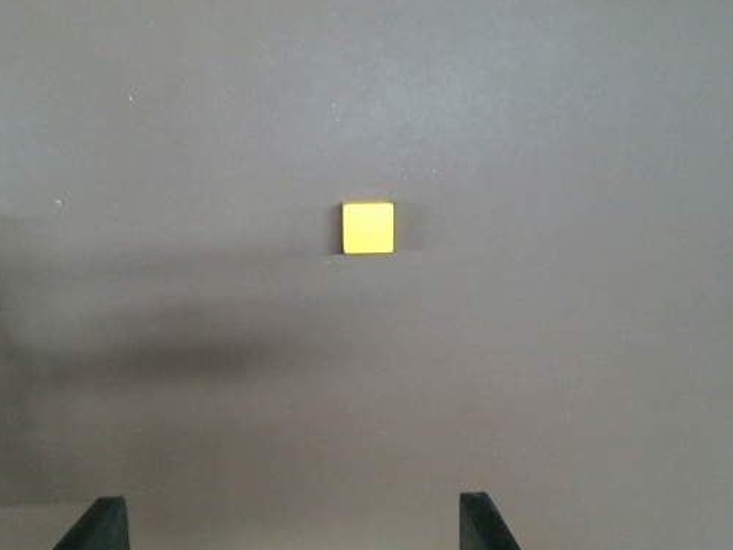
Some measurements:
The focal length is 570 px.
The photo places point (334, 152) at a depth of 0.606 meters.
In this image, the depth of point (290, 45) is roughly 0.583 meters.
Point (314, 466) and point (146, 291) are 0.288 meters apart.
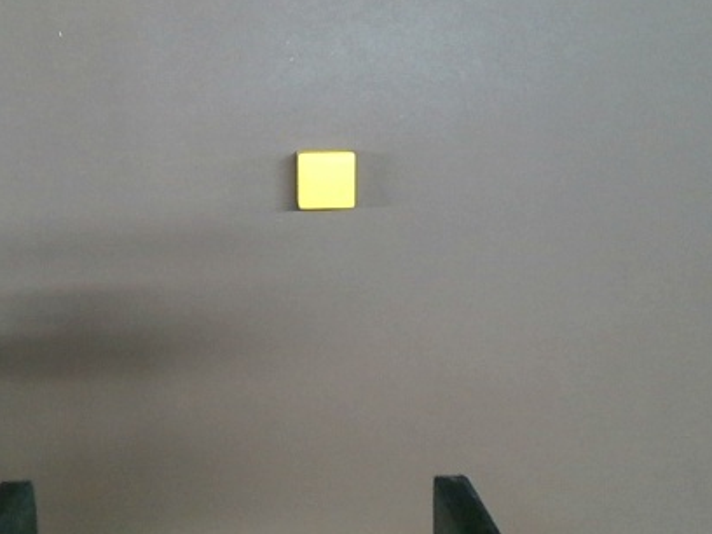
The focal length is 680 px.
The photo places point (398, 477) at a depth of 0.728 meters.
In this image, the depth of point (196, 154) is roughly 0.634 meters.
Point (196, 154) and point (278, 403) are 0.267 meters apart.
